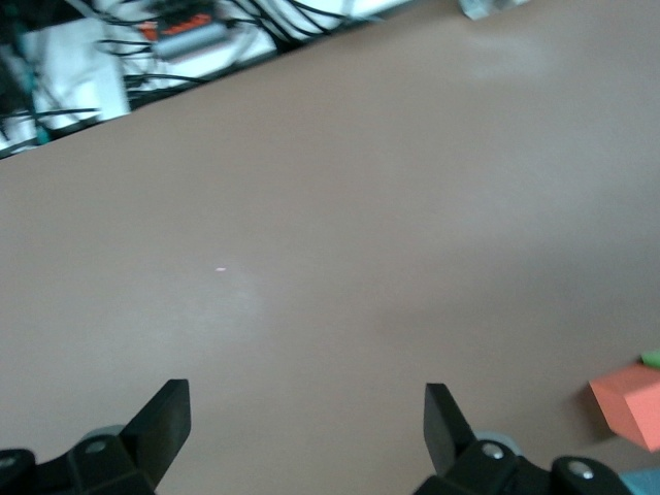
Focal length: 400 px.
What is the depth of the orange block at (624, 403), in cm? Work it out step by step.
True size ≈ 7.5 cm
Edge pixels: (624, 368), (624, 437)
Apparent size = 437 − 368 = 69 px
Distance from the camera = focal length × true size ÷ apparent size = 400 × 7.5 ÷ 69 = 43.5 cm
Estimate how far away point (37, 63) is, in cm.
54.1
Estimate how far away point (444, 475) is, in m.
0.089
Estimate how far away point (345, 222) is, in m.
0.502
